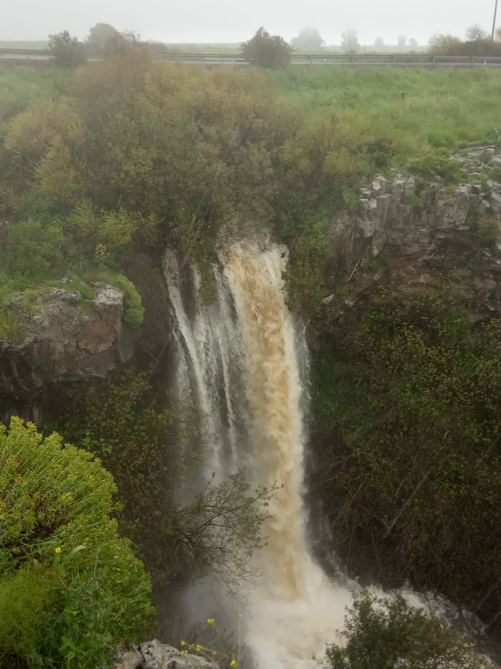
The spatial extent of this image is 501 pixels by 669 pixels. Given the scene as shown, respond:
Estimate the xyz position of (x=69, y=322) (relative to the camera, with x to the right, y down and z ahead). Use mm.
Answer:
(-4276, -273, 12300)

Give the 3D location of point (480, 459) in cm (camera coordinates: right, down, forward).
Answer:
(631, 343, 1419)

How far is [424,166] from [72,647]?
1573cm

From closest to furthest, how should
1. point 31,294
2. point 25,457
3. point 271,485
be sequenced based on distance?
point 25,457 < point 31,294 < point 271,485

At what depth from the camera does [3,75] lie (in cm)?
2078

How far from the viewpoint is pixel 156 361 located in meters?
13.9

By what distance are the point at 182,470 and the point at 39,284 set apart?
580cm

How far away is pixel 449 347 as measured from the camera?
15.1m

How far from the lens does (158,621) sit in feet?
38.0

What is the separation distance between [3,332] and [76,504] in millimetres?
6011

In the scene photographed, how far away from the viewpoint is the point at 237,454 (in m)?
14.5

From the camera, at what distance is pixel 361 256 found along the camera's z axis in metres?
15.7

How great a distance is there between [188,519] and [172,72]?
1396cm

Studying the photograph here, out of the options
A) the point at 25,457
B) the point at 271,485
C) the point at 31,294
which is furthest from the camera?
the point at 271,485

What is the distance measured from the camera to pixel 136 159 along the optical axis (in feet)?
47.2

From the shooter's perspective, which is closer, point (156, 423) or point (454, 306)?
point (156, 423)

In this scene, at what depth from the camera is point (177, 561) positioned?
42.5 feet

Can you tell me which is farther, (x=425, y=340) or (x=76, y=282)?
(x=425, y=340)

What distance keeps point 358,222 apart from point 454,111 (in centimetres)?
868

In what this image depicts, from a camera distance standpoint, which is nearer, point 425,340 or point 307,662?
point 307,662

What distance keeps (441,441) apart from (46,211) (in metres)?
12.6

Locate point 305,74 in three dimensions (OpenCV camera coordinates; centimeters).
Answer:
(249, -1183, 2386)

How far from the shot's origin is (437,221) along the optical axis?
15632mm
